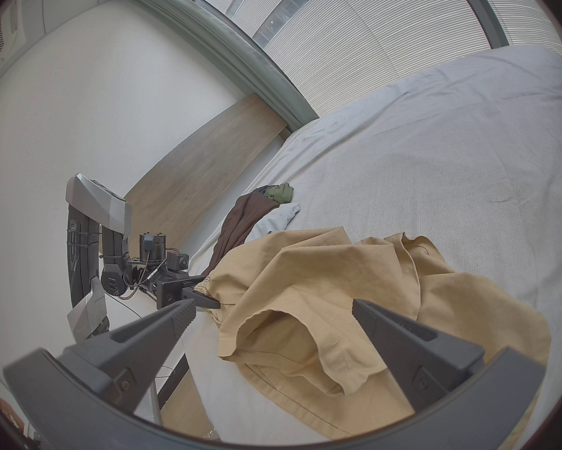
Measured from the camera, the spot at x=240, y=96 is 113.3 centimeters away.
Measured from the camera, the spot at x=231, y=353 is 16.9 centimeters away.
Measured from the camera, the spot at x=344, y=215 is 32.1 centimeters away.
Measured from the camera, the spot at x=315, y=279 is 18.9 centimeters away.
